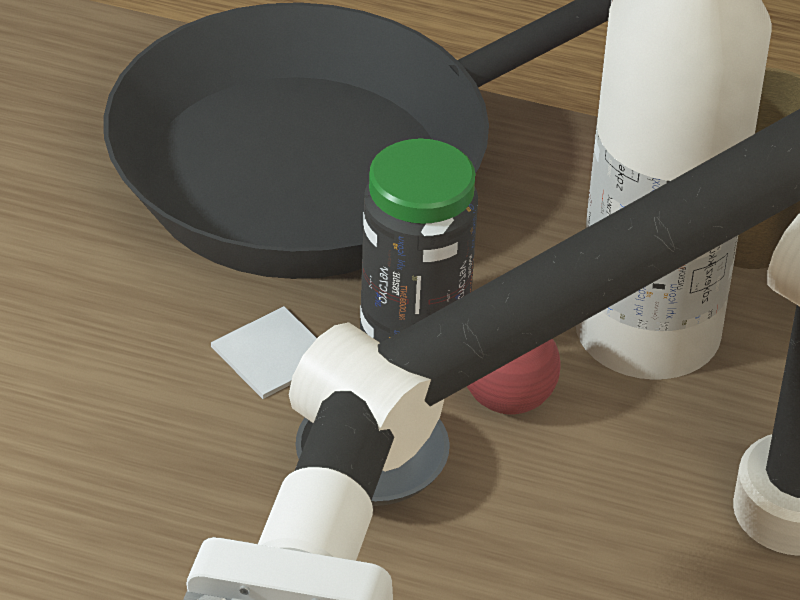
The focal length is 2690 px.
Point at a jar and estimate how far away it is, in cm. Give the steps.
Position in the image: (416, 234)
Edge pixels: (363, 239), (474, 243)
Size in pixels = √((474 − 363)² + (243 − 239)²) = 111 px
Actual size ≈ 6.3 cm
Depth = focal length × actual size / size in pixels = 2690 × 6.3 / 111 = 152.7 cm
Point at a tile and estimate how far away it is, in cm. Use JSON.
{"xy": [266, 351], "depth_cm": 158.4}
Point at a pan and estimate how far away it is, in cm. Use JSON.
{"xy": [297, 123], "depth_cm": 173.5}
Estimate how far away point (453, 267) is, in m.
1.53
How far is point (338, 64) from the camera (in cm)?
176.4
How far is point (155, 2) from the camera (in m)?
2.85
